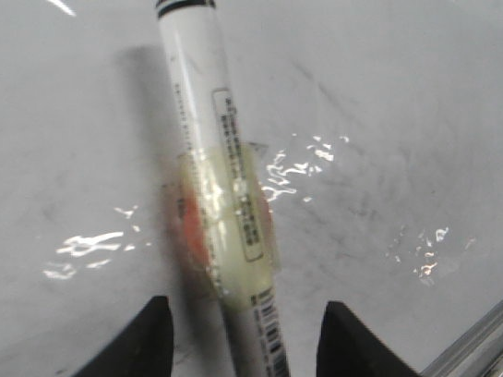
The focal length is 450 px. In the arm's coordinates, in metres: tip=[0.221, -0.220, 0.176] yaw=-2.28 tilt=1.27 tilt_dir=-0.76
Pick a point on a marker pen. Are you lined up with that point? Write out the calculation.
Marker pen: pixel (220, 212)
Spot straight below the gripper: (245, 332)
Gap right in the picture: about -0.012 m
Gap up in the picture: about 0.014 m
Picture right, in the arm's axes = (cos(yaw), sin(yaw)) = (cos(-2.28), sin(-2.28)) = (-0.651, -0.759)
Picture up, in the arm's axes = (-sin(yaw), cos(yaw)) = (0.759, -0.651)
Move = gap right * picture right + gap up * picture up = -0.012 * (-0.651, -0.759) + 0.014 * (0.759, -0.651) = (0.018, 0.000) m
Target = tip + move = (0.221, -0.220) + (0.018, 0.000) = (0.239, -0.220) m
Length of the move = sqrt(0.018^2 + 0.000^2) = 0.018 m
Lined up (within 0.02 m)? 0.018 < 0.02, so yes
